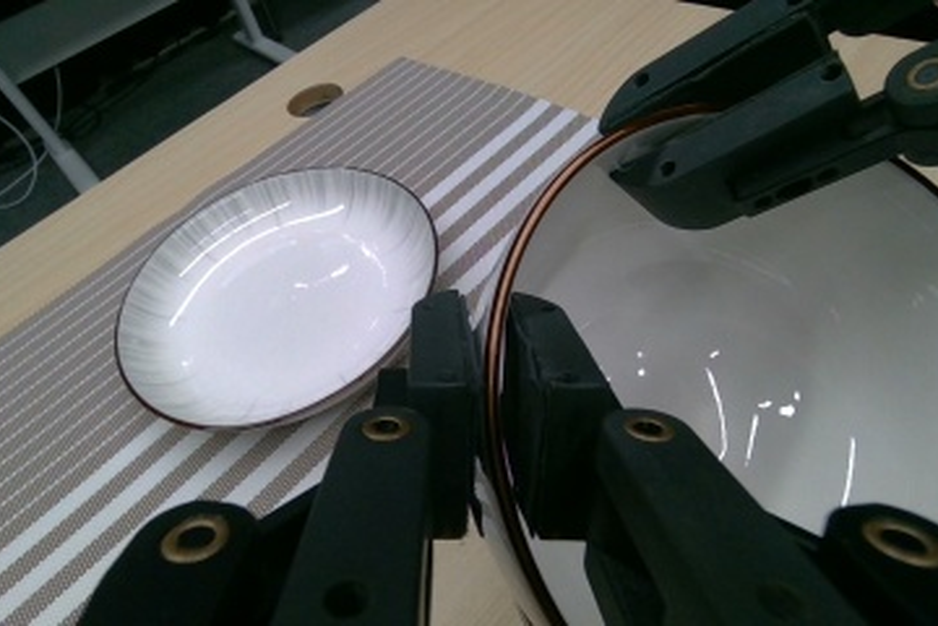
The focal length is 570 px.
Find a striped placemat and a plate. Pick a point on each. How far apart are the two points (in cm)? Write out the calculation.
Striped placemat: pixel (45, 462), depth: about 30.0 cm
Plate: pixel (274, 290), depth: about 33.6 cm
Gap in the image plane: about 14.7 cm
Depth gap = 33.6 - 30.0 = 3.6 cm
Distance = sqrt(gap in the image plane^2 + depth gap^2) = sqrt(14.7^2 + 3.6^2) = 15.1 cm
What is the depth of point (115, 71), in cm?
208.6
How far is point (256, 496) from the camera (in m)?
0.264
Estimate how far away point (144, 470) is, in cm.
28.5
